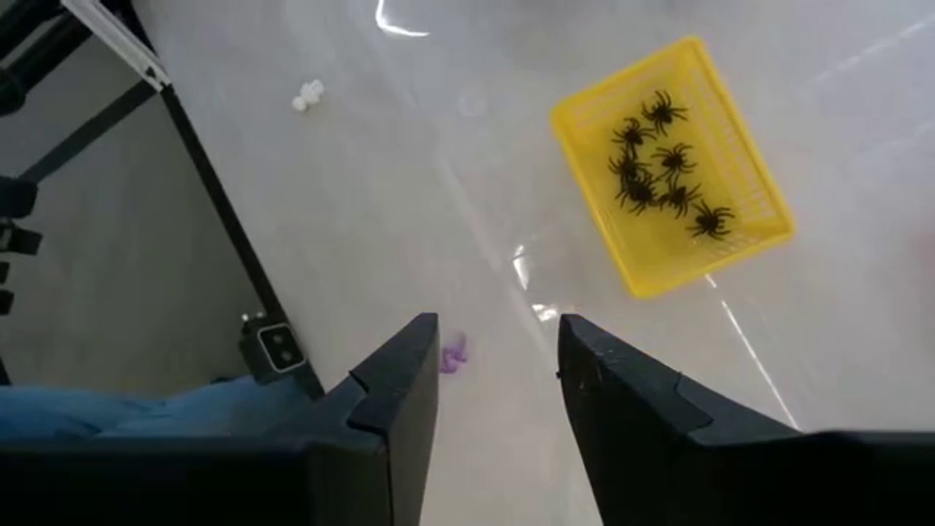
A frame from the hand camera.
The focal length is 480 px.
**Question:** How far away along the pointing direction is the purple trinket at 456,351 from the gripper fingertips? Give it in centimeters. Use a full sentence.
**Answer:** Only counting the approach direction, the purple trinket at 456,351 is forward of the fingertip plane by 26.8 centimeters.

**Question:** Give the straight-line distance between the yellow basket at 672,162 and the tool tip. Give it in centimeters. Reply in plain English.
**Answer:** Straight-line range from the fingertips to the yellow basket at 672,162: 31.9 centimeters.

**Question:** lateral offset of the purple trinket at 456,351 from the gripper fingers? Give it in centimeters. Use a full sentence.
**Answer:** Seen from the wrist camera, the purple trinket at 456,351 is offset from the fingertips by 1.9 centimeters left.

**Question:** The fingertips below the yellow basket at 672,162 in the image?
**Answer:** Yes.

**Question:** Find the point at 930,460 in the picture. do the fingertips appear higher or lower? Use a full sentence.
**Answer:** The fingertips are higher in the picture.

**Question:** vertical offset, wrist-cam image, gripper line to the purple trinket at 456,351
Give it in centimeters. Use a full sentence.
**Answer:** The tool-frame vertical offset from the gripper line to the purple trinket at 456,351 comes out to 16.7 centimeters down.

